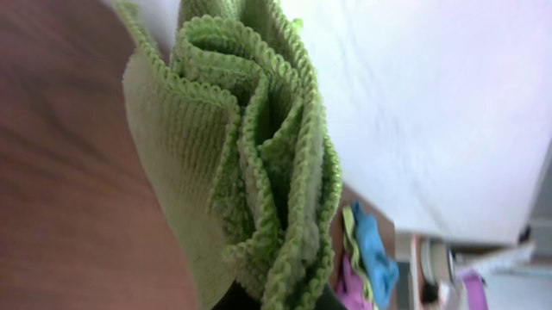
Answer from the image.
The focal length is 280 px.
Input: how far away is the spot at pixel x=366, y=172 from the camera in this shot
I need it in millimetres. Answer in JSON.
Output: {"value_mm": 630}
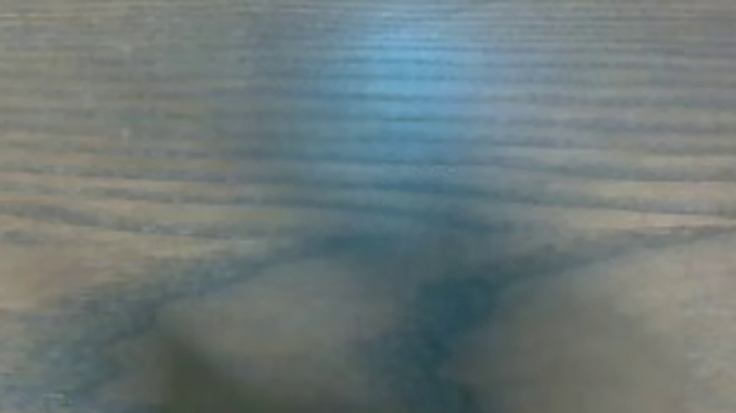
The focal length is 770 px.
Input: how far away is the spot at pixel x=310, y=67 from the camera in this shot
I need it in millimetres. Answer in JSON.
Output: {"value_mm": 236}
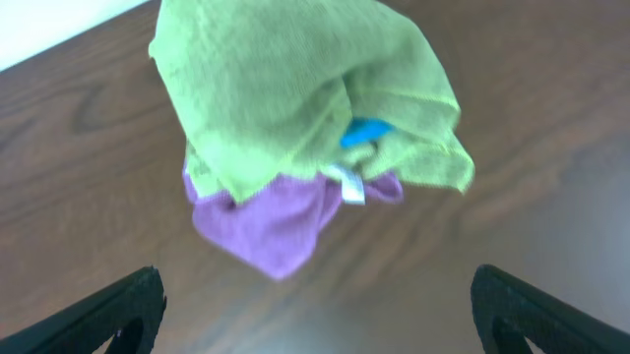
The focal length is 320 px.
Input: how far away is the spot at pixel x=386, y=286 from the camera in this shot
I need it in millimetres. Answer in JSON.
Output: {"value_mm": 273}
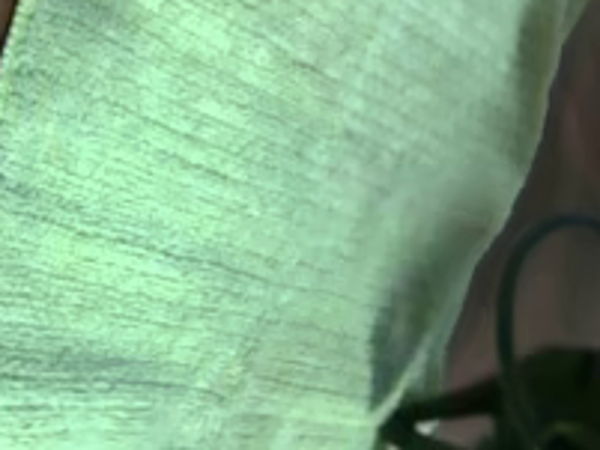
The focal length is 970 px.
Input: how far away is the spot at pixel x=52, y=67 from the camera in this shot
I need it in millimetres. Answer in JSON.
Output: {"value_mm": 247}
